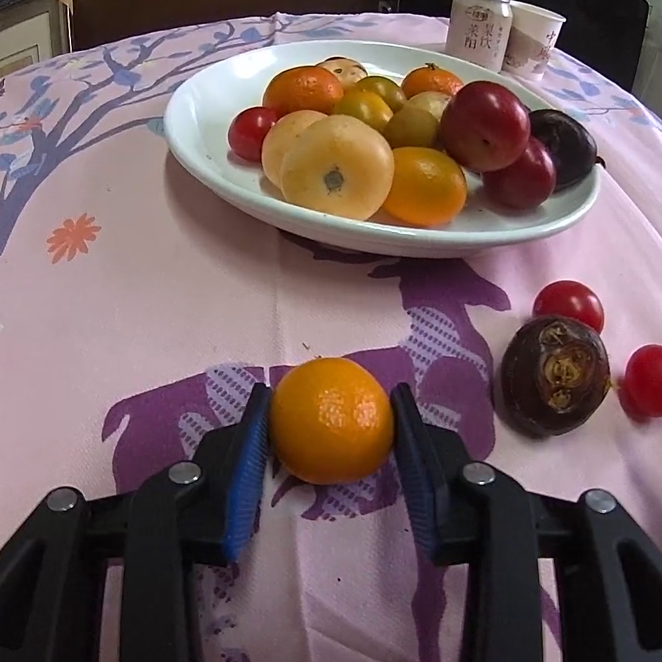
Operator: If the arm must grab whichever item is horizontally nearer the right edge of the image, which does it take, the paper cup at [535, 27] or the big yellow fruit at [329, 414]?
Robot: the paper cup
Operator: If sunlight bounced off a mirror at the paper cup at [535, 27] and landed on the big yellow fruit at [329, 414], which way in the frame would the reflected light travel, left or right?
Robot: left
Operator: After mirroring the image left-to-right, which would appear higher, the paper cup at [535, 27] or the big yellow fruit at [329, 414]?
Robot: the paper cup
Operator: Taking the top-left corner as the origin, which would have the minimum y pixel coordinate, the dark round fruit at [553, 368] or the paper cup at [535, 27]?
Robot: the paper cup
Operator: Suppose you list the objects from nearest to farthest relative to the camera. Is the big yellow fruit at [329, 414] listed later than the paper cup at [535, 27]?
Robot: no
